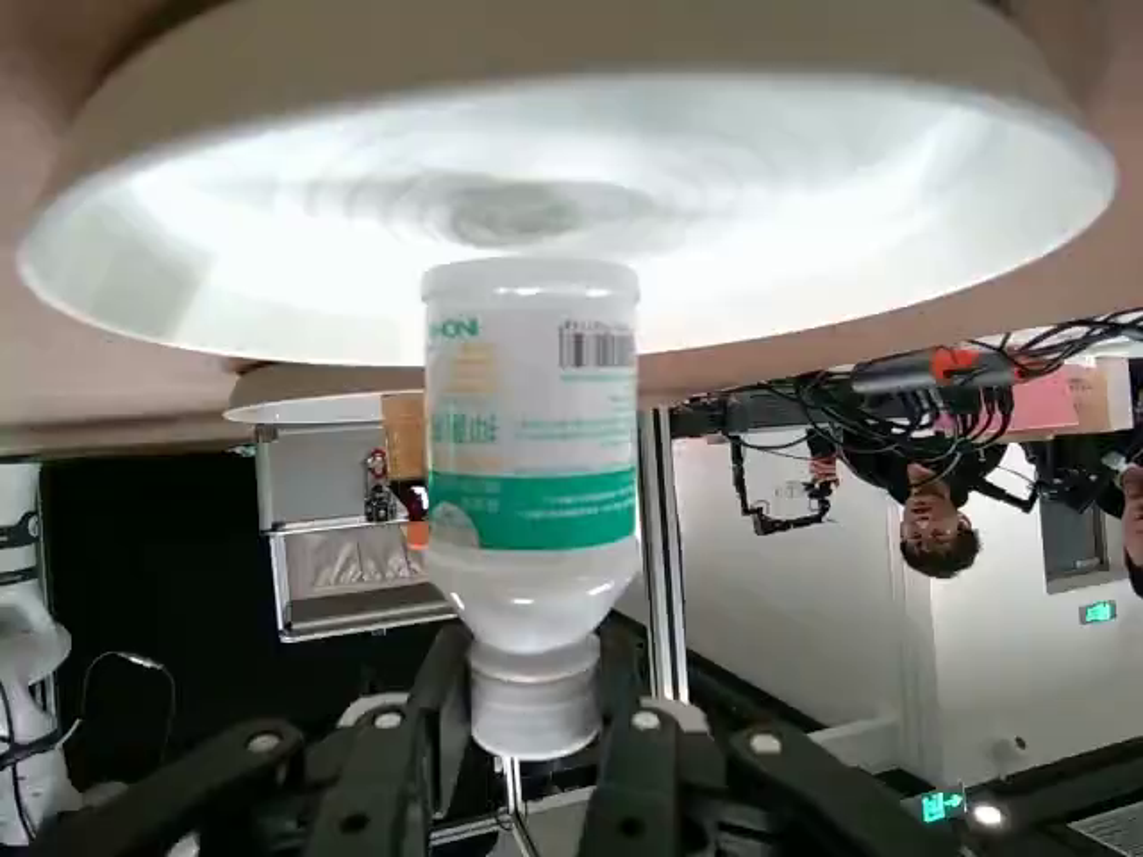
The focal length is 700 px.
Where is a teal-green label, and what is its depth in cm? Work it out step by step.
Position in the image: (497, 513)
Edge pixels: (431, 511), (633, 508)
Apparent size = sqrt((633 - 431)**2 + (511 - 508)**2) = 202 px
Physical size ~ 3.9 cm
Depth = focal length * physical size / apparent size = 700 * 3.9 / 202 = 13.5 cm
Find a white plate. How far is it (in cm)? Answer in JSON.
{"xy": [799, 165], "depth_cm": 13.0}
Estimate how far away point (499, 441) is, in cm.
12.7
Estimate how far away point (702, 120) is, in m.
0.107
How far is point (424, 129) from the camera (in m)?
0.103
